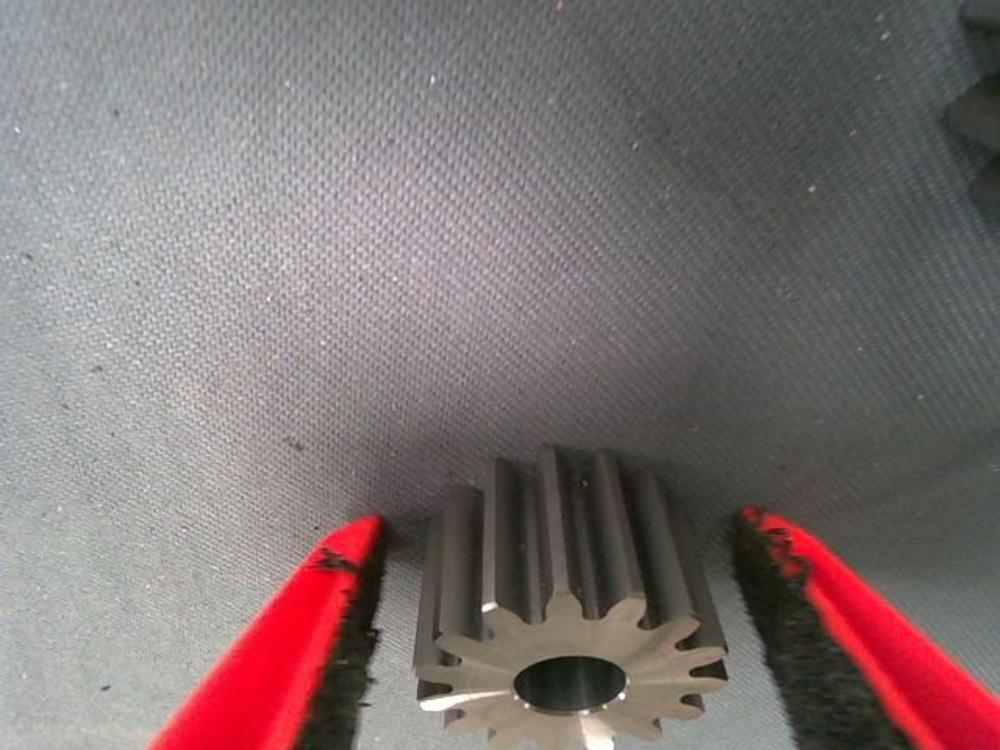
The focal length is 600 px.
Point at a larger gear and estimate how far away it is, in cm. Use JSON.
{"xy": [563, 616], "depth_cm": 7.0}
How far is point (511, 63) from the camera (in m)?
0.060
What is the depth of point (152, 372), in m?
0.078
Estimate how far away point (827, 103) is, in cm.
6.3
